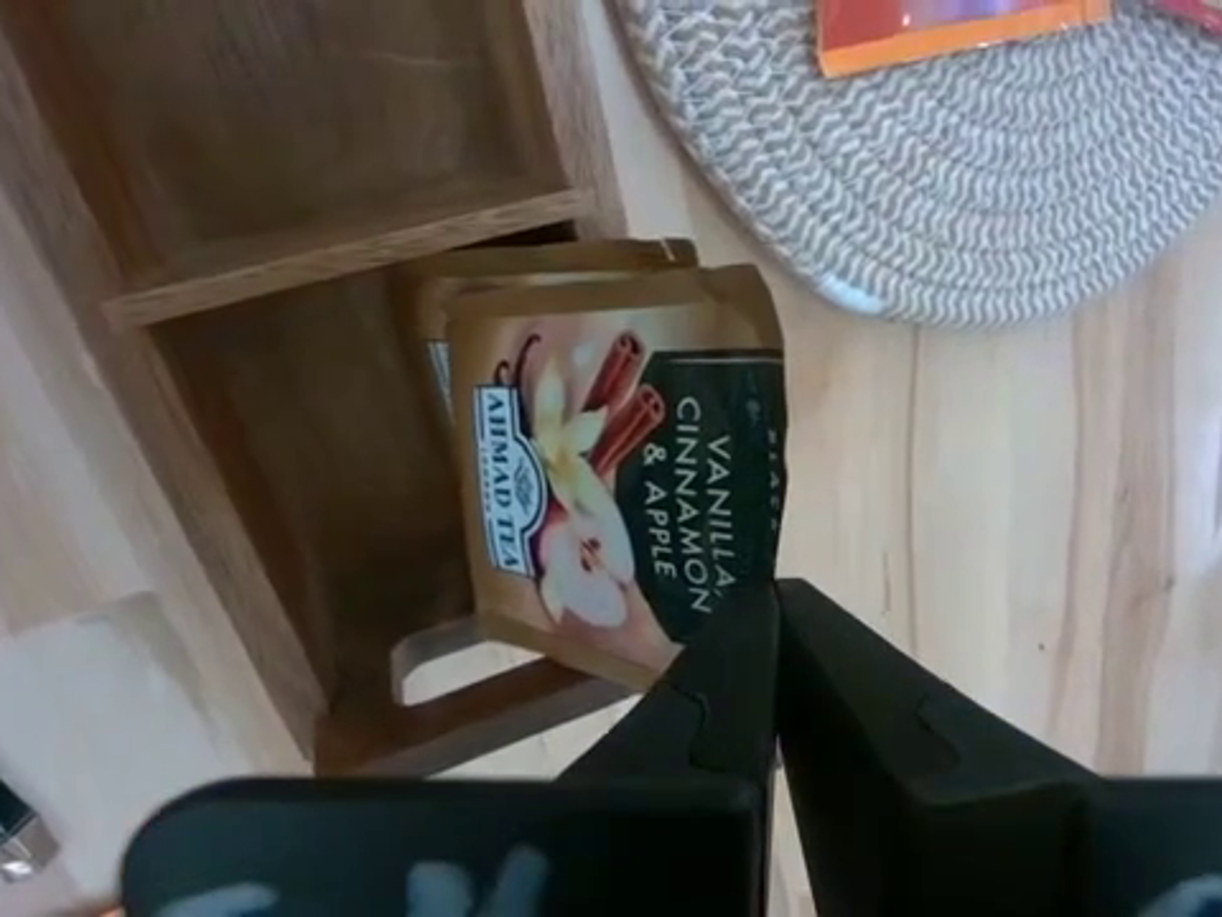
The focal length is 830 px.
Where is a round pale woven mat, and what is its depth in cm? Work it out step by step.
Location: (996, 154)
Edge pixels: (958, 54), (958, 324)
Span in the image = 324 − 54 = 270 px
True span ≈ 6.2 cm
Depth = focal length × true span / span in the image = 830 × 6.2 / 270 = 19.1 cm
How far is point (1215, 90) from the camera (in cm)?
21.5
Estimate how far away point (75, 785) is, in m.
0.18
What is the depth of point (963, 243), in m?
0.20
